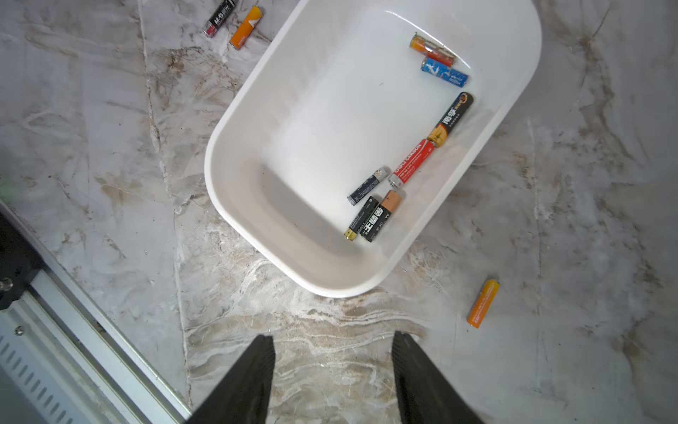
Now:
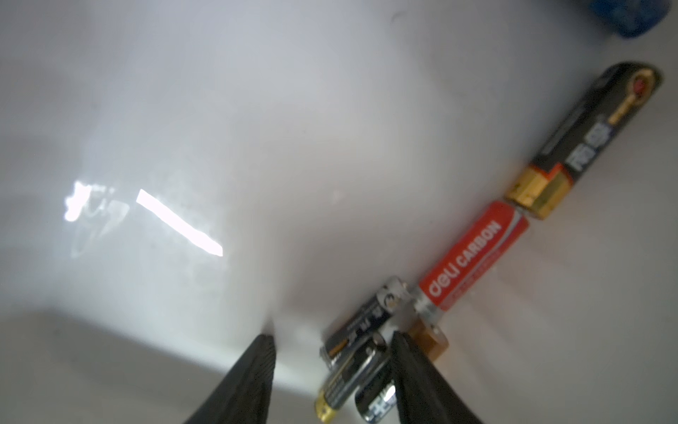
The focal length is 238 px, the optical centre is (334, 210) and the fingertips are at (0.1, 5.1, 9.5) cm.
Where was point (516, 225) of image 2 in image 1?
[429, 145]
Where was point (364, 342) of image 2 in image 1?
[368, 197]
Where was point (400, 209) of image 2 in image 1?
[384, 140]
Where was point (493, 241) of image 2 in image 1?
[421, 152]
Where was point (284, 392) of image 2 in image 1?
[333, 228]
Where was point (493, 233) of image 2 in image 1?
[421, 148]
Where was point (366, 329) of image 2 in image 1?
[369, 190]
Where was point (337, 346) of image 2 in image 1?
[357, 196]
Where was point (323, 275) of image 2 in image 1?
[352, 166]
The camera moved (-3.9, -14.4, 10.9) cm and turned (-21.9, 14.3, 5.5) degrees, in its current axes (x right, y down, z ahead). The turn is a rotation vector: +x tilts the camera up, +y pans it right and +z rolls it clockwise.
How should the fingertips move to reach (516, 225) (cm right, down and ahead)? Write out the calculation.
Same point in image 1: (429, 145)
Lens distortion: small
With the camera's turn undone = (429, 145) rotated by (21.9, -14.3, -5.5) degrees = (365, 31)
Disparity in y = 31 - 225 = -194 px
Pixels from centre = 31 - 210 = -179 px
Depth = (focal length * move down - pixels from centre * move ahead) / disparity = (238 * (-14.4) - (-179) * 10.9) / (-194) = (-3427.2 - (-1951.1)) / (-194) = -1476.1 / (-194) = 7.6 cm
Right of the camera = (x - centre x) * depth / focal length = (516 - 334) * 7.6 / 238 = 5.8 cm
Down from the camera = (y - centre y) * depth / focal length = (225 - 210) * 7.6 / 238 = 0.5 cm
Offset = (right, down, depth) - fingertips = (5.8, 0.5, 7.6) - (0.1, 5.1, 9.5) = (5.7, -4.6, -1.9) cm
Between the fingers? no
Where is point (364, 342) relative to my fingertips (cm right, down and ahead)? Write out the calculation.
Same point in image 1: (368, 197)
Lens distortion: small
With the camera's turn undone = (368, 197) rotated by (21.9, -14.3, -5.5) degrees = (302, 98)
Disparity in y = 98 - 342 = -244 px
Pixels from centre = 98 - 210 = -112 px
Depth = (focal length * move down - pixels from centre * move ahead) / disparity = (238 * (-14.4) - (-112) * 10.9) / (-244) = (-3427.2 - (-1220.8)) / (-244) = -2206.4 / (-244) = 9.0 cm
Right of the camera: about 1.2 cm
Down from the camera: about 4.7 cm
Offset = (right, down, depth) - fingertips = (1.2, 4.7, 9.0) - (0.1, 5.1, 9.5) = (1.1, -0.4, -0.5) cm
Between the fingers? yes
